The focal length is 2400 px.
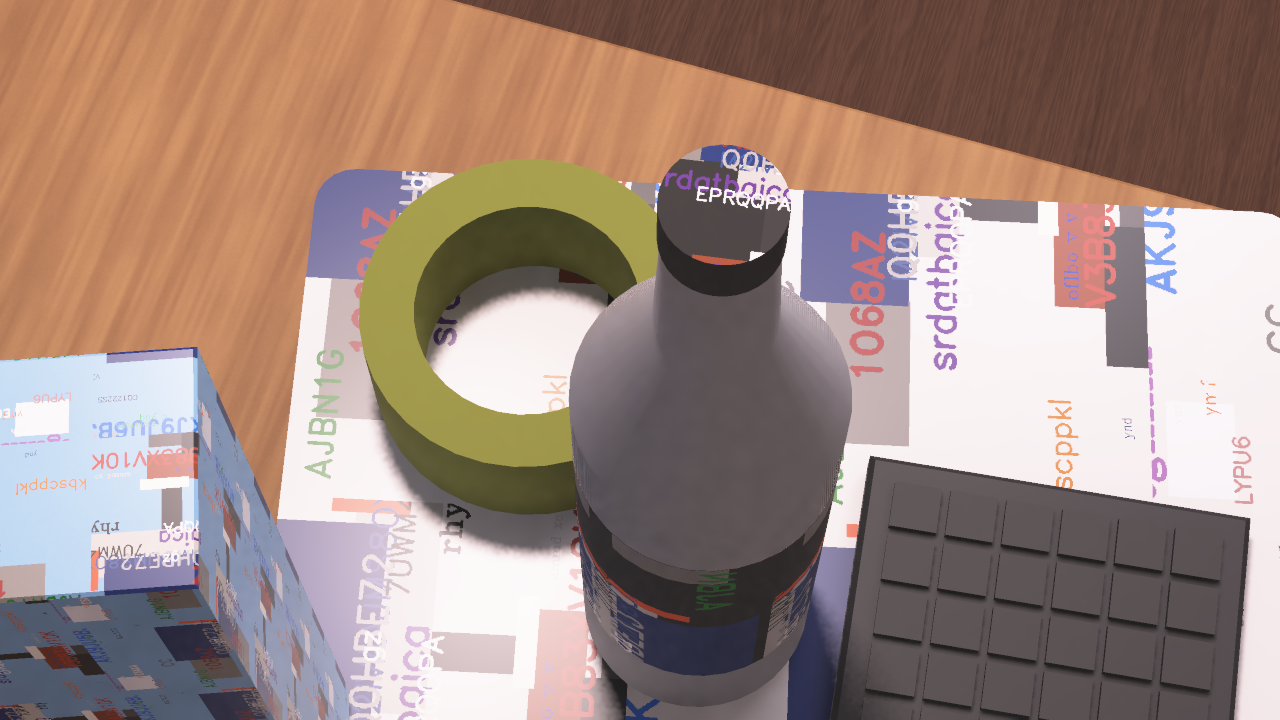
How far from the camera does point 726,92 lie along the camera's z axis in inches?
35.00

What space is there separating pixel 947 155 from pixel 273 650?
14.35 inches

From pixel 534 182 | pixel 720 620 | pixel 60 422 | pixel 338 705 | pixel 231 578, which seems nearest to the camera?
pixel 60 422

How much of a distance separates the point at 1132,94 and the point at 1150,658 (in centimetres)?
123.3

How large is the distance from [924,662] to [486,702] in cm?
14.6

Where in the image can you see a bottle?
[707, 443]

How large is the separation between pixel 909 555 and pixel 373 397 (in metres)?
0.195

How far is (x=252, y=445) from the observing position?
83.6 cm

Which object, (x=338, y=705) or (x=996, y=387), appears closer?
(x=338, y=705)

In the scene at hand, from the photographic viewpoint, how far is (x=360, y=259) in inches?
33.95

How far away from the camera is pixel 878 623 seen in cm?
79.3

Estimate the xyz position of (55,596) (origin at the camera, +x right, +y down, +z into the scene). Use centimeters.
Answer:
(-12.3, 5.0, 50.6)

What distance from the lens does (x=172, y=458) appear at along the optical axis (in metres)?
0.518

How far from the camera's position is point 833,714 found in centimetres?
78.5

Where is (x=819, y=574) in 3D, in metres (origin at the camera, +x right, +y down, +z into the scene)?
(0.061, 0.073, 0.817)

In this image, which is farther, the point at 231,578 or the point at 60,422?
the point at 231,578

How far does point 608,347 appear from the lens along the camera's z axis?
62.0 centimetres

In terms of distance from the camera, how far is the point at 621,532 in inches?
25.85
